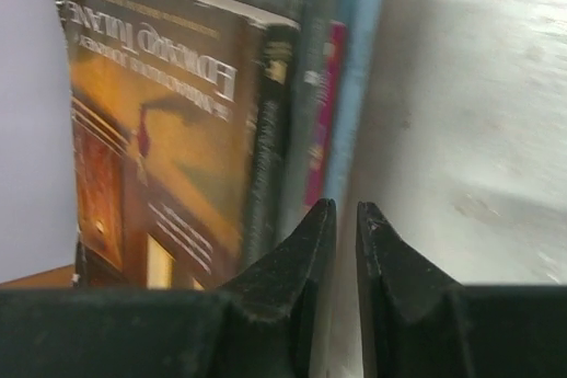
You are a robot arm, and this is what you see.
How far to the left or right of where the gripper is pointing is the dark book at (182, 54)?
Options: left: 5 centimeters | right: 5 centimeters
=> left: 5 centimeters
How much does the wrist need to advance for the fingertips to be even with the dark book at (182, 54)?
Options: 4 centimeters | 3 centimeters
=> 4 centimeters
